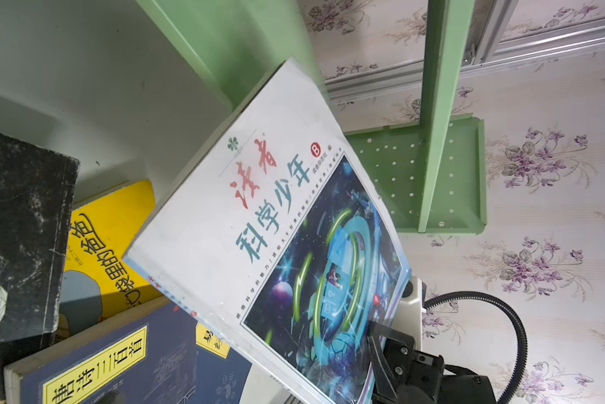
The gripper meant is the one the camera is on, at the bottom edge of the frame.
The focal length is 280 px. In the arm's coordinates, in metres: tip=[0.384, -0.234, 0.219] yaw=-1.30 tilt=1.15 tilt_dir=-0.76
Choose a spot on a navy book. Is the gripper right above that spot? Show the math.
Navy book: pixel (131, 355)
Going straight down, the gripper lands at: (17, 332)
Error right in the image ≈ 0.082 m
Error up in the image ≈ -0.038 m
Image right, in the arm's axes = (cos(yaw), sin(yaw)) = (cos(-1.30), sin(-1.30)) = (0.267, -0.964)
Image up, in the arm's axes = (-sin(yaw), cos(yaw)) = (0.964, 0.267)
Move = error right × image right + error up × image up = 0.082 × (0.267, -0.964) + (-0.038) × (0.964, 0.267) = (-0.015, -0.089) m
Goal = tip + move = (0.384, -0.234) + (-0.015, -0.089) = (0.369, -0.323) m
Length of the move = √((-0.015)² + (-0.089)²) = 0.090 m
Lined up (within 0.02 m)? 0.090 ≥ 0.02, so no
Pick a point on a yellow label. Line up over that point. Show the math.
Yellow label: pixel (76, 383)
Going straight down, the gripper lands at: (17, 332)
Error right in the image ≈ 0.031 m
Error up in the image ≈ -0.041 m
Image right, in the arm's axes = (cos(yaw), sin(yaw)) = (cos(-1.30), sin(-1.30)) = (0.267, -0.964)
Image up, in the arm's axes = (-sin(yaw), cos(yaw)) = (0.964, 0.267)
Move = error right × image right + error up × image up = 0.031 × (0.267, -0.964) + (-0.041) × (0.964, 0.267) = (-0.031, -0.041) m
Goal = tip + move = (0.384, -0.234) + (-0.031, -0.041) = (0.353, -0.275) m
Length of the move = √((-0.031)² + (-0.041)²) = 0.051 m
Lined up before the move (within 0.02 m)? 0.051 ≥ 0.02, so no
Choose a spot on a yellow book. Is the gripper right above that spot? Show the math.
Yellow book: pixel (104, 288)
Going straight down, the gripper lands at: (17, 332)
Error right in the image ≈ 0.066 m
Error up in the image ≈ 0.019 m
Image right, in the arm's axes = (cos(yaw), sin(yaw)) = (cos(-1.30), sin(-1.30)) = (0.267, -0.964)
Image up, in the arm's axes = (-sin(yaw), cos(yaw)) = (0.964, 0.267)
Move = error right × image right + error up × image up = 0.066 × (0.267, -0.964) + 0.019 × (0.964, 0.267) = (0.036, -0.059) m
Goal = tip + move = (0.384, -0.234) + (0.036, -0.059) = (0.420, -0.293) m
Length of the move = √(0.036² + (-0.059)²) = 0.069 m
Lined up (within 0.02 m)? 0.069 ≥ 0.02, so no
